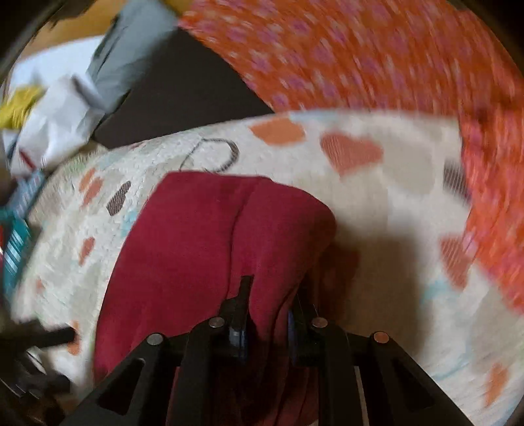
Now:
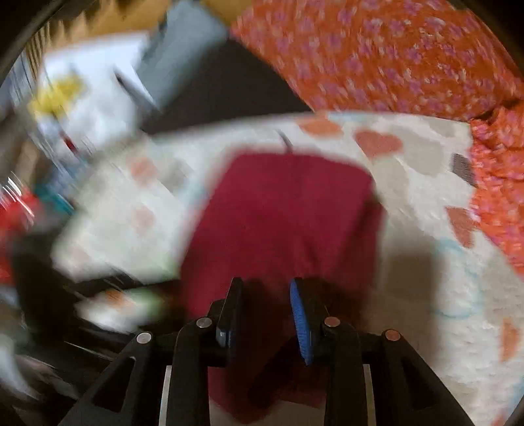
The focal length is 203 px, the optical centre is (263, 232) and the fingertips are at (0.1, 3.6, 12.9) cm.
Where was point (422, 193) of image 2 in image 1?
[408, 220]
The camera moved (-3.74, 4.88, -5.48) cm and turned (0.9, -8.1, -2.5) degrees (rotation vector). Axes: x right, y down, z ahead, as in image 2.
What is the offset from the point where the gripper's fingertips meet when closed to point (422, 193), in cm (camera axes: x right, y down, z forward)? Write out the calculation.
Same point in image 1: (408, 220)
Lens distortion: too large to triangulate
Depth ≈ 20.4 cm
Right of the camera ≈ 21.2 cm
Down from the camera ≈ -5.2 cm
From the fingertips = (right, down, depth) − fingertips = (21.2, -5.2, 20.4) − (0.1, 3.6, 12.9) = (21.1, -8.8, 7.5) cm
Between the fingers? no
